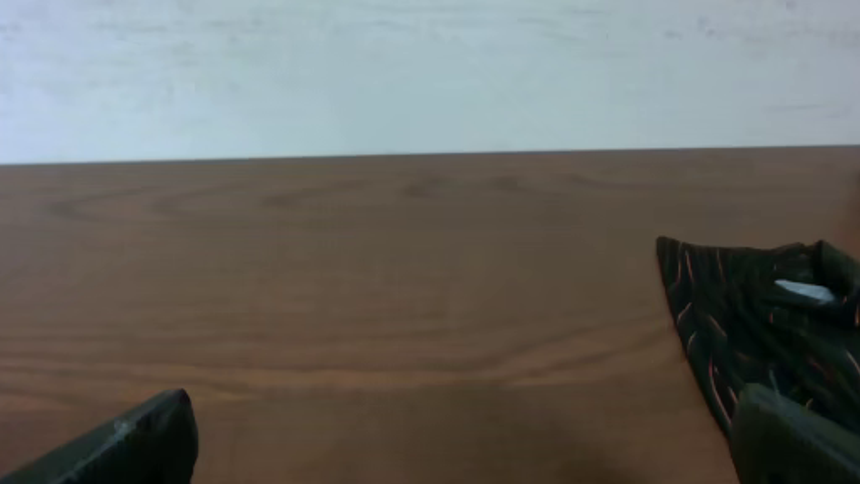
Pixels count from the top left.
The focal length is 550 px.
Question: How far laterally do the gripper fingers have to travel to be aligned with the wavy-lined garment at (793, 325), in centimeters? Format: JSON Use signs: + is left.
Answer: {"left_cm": -21.7}

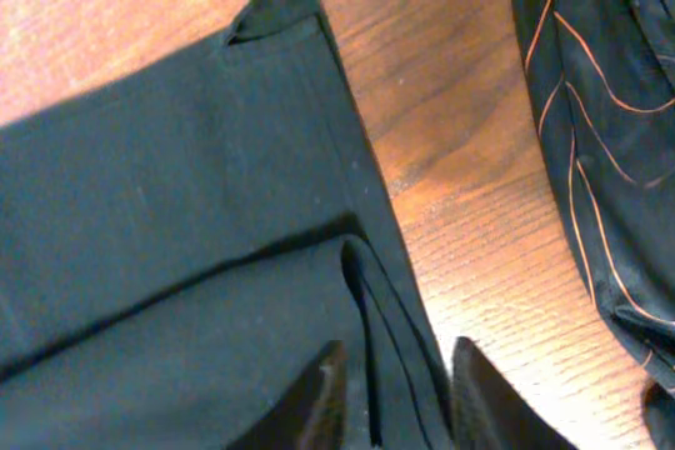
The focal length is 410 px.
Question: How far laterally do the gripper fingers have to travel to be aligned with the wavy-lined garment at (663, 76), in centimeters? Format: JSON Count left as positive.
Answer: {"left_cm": -10.8}

